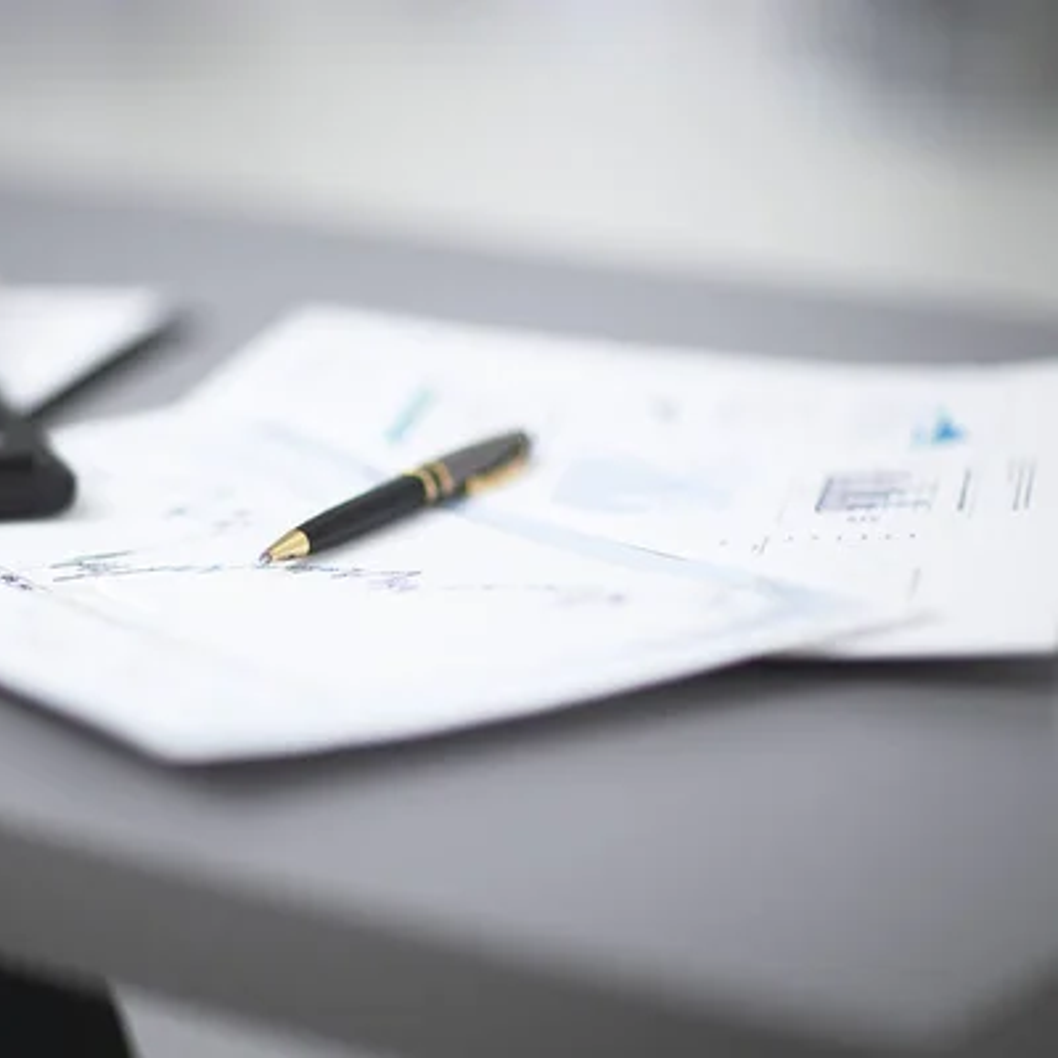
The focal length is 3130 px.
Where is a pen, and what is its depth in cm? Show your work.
Location: (406, 495)
Endpoints: (260, 559), (527, 443)
Apparent span = sqrt((527 - 260)^2 + (559 - 443)^2) = 291 px
Real span ≈ 9.5 cm
Distance = focal length * real span / apparent span = 3130 * 9.5 / 291 = 102.2 cm
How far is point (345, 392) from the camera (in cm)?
115.3
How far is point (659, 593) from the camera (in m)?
0.943
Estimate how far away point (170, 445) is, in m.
1.096
